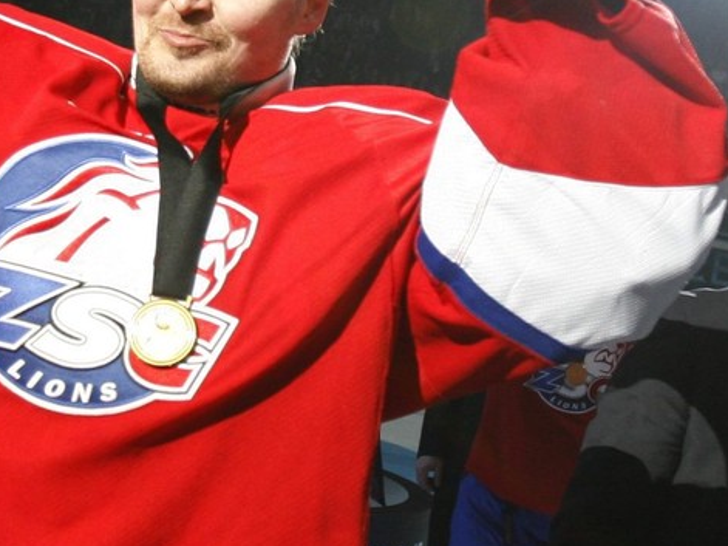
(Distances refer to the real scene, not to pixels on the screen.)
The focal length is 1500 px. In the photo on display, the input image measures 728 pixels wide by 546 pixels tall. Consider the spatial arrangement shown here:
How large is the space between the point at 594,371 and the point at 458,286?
270 centimetres

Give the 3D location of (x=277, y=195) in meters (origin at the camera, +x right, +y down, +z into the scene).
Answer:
(-0.08, -0.07, 1.44)

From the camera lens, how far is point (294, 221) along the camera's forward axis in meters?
1.44

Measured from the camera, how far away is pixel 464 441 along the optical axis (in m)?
4.98

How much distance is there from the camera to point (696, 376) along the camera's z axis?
2104mm

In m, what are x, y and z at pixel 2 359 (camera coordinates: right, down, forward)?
(-0.32, 0.08, 1.41)

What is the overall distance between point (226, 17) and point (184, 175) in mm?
170

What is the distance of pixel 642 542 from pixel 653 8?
94 centimetres

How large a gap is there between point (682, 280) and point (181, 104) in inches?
20.8

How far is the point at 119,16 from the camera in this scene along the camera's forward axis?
1727cm

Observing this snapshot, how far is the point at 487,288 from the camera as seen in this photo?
1.34m

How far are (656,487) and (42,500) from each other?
962mm

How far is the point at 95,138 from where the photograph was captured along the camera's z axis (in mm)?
1487

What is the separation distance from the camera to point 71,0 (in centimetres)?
1751

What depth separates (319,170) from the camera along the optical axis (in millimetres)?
1455

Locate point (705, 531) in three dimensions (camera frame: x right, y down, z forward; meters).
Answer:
(0.47, 0.36, 2.05)

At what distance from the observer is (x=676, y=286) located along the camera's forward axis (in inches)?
52.1

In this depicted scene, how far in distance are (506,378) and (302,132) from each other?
0.31m
